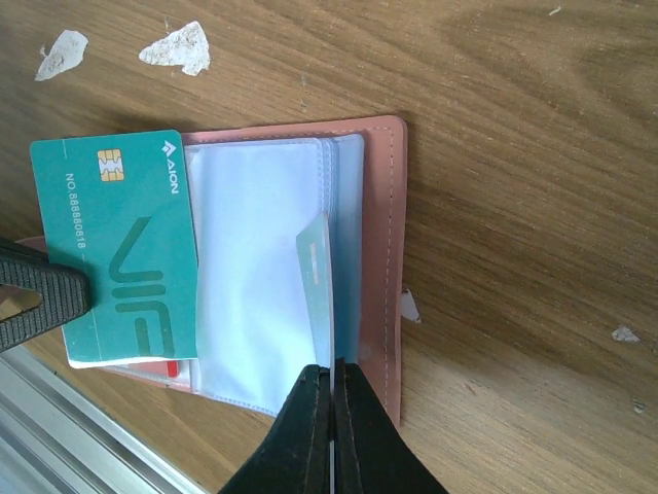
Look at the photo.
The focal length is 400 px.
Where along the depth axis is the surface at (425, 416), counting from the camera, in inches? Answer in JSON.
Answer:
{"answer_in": 5.2}
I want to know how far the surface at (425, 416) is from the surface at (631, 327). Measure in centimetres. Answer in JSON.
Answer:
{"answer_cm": 6.5}
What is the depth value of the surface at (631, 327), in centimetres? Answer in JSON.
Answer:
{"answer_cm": 10.4}
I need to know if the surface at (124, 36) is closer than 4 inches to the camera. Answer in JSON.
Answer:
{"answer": false}
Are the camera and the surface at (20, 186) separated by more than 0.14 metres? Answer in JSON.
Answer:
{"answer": true}
